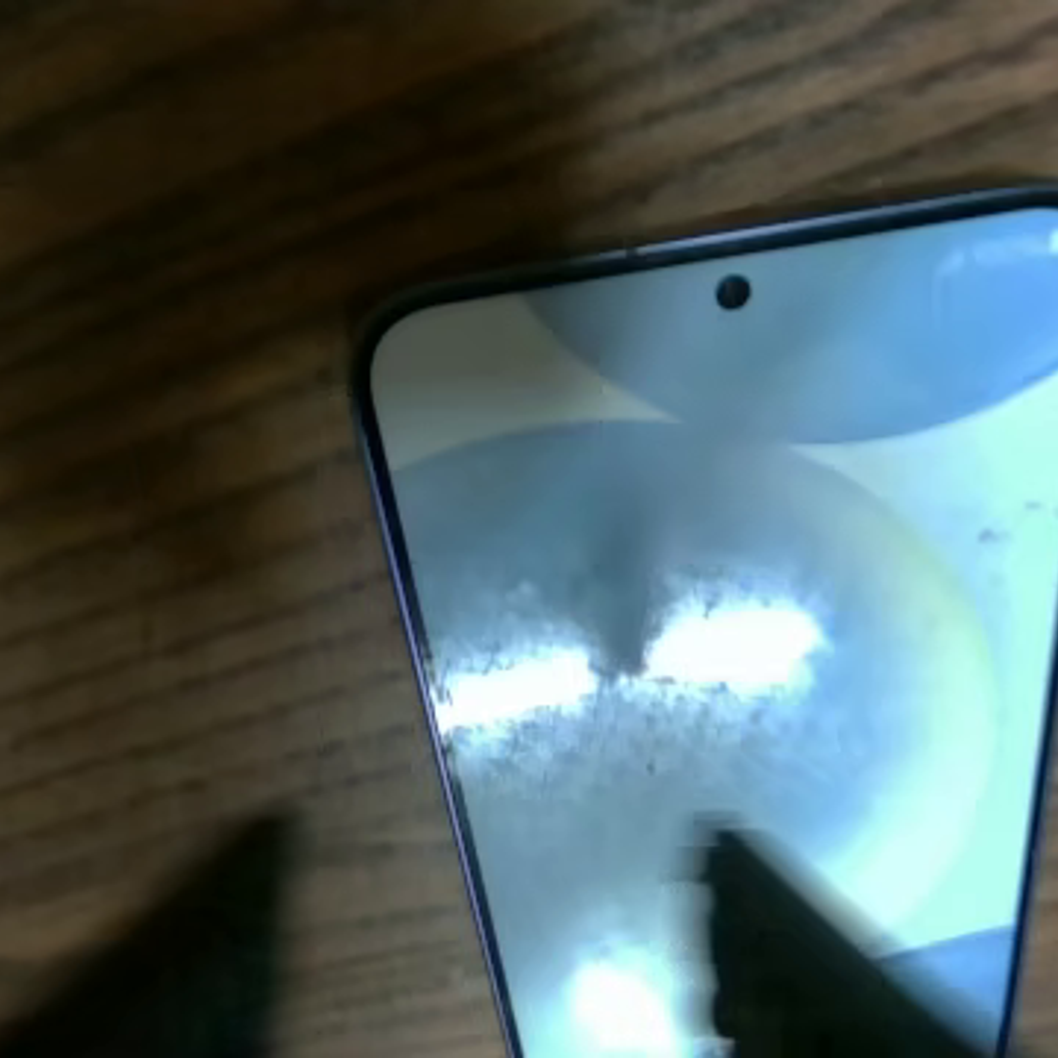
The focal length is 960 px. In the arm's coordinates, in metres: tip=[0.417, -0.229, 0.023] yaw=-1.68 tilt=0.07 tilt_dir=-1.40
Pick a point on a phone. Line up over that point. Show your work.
Phone: at (730, 439)
Spot straight below the gripper: (488, 741)
Gap right in the picture ≈ 0.025 m
Gap up in the picture ≈ 0.038 m
Picture right, in the arm's axes = (cos(yaw), sin(yaw)) = (cos(-1.68), sin(-1.68)) = (-0.109, -0.994)
Picture up, in the arm's axes = (-sin(yaw), cos(yaw)) = (0.994, -0.109)
Move = gap right * picture right + gap up * picture up = 0.025 * (-0.109, -0.994) + 0.038 * (0.994, -0.109) = (0.035, -0.029) m
Target = tip + move = (0.417, -0.229) + (0.035, -0.029) = (0.452, -0.258) m
Distance to move = sqrt(0.035^2 + (-0.029)^2) = 0.045 m
Lined up to begin with (within 0.02 m)? 0.045 >= 0.02, so no
